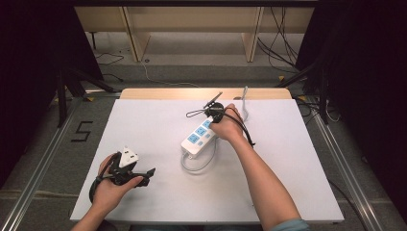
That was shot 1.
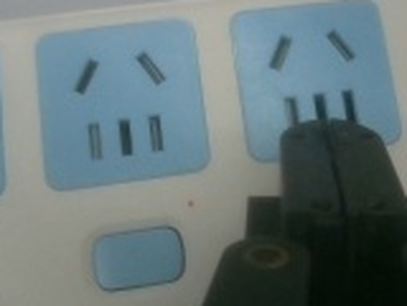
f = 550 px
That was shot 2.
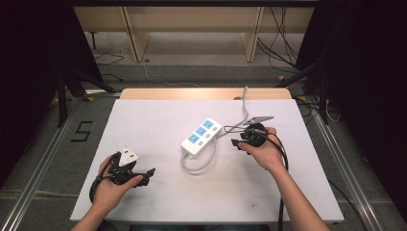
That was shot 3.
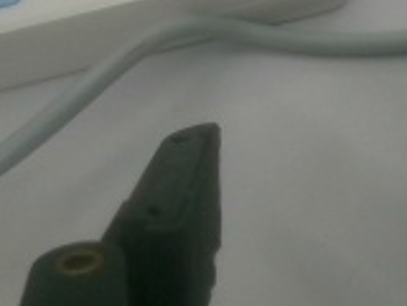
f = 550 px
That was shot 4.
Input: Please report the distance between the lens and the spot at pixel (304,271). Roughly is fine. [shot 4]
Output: 0.16m
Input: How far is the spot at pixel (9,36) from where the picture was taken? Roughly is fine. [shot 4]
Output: 0.18m
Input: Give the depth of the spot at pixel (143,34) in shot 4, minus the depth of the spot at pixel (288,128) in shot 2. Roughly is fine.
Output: 0.06m
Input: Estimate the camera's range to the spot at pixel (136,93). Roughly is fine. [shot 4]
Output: 0.19m
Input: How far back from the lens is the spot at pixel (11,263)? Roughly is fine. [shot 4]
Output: 0.17m
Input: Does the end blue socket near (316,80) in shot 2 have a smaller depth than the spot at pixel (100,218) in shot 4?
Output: yes
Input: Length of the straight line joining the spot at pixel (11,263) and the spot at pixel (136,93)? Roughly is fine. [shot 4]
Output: 0.07m
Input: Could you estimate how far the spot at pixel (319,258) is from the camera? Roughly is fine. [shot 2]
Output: 0.08m
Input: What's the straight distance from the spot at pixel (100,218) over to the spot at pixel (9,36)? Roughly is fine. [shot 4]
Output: 0.06m
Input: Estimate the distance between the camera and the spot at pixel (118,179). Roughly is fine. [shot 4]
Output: 0.18m
